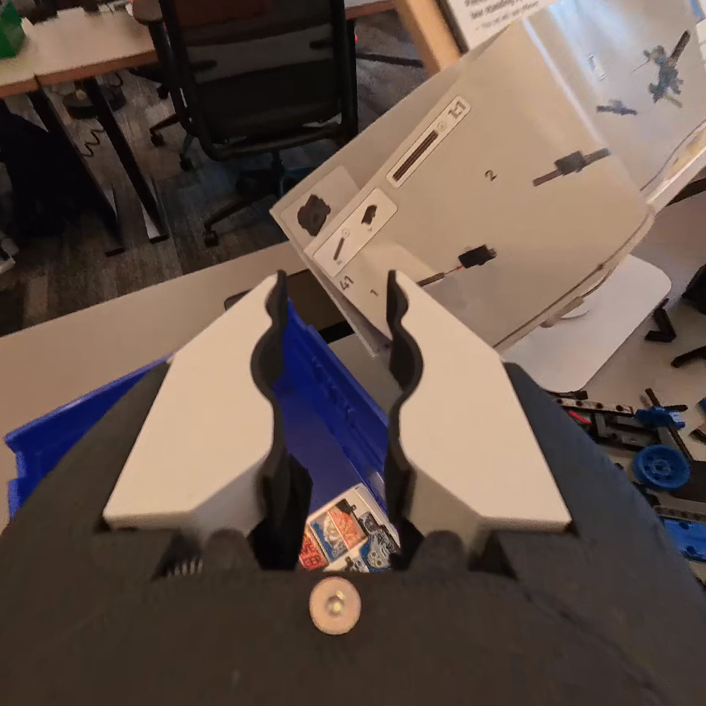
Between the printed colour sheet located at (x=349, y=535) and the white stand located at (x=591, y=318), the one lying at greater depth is the white stand.
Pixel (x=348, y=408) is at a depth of 0.300 metres.
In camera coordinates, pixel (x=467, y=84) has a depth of 0.199 metres.
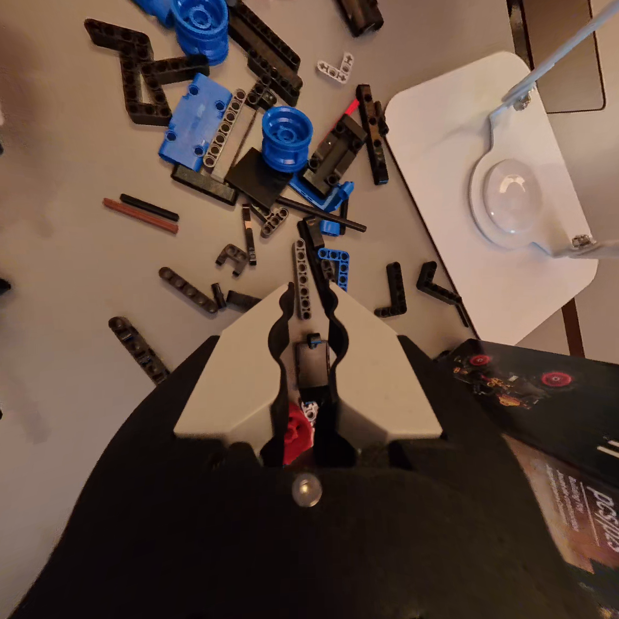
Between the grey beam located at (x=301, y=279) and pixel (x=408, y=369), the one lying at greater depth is the grey beam located at (x=301, y=279).
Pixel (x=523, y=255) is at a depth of 0.230 metres.
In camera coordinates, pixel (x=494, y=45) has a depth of 0.227 metres.
